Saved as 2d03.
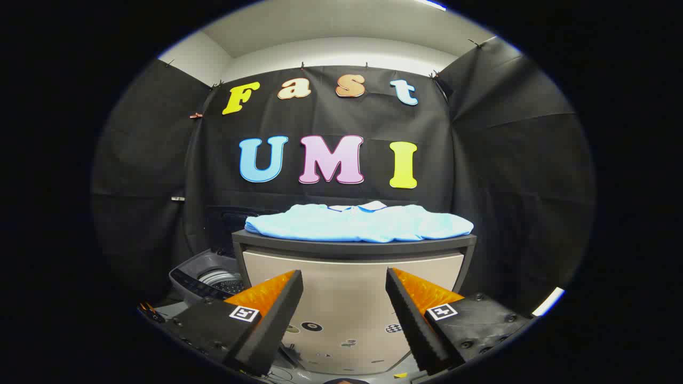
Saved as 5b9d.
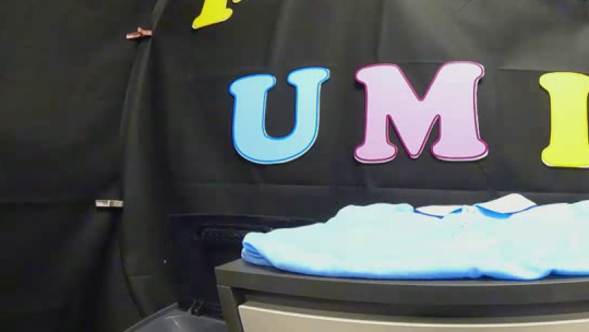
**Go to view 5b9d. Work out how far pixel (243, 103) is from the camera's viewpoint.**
~107.1 cm

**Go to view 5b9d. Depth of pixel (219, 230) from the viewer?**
~66.3 cm

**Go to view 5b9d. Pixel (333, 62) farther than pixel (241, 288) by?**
~70.6 cm

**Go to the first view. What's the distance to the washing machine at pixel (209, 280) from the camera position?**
~44.4 cm

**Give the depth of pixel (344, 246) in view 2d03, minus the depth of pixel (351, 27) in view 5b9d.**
-74.2 cm

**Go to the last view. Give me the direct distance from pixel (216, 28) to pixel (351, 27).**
~48.9 cm

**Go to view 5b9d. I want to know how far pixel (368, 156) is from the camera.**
~91.6 cm

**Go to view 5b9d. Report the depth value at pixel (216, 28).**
~115.5 cm

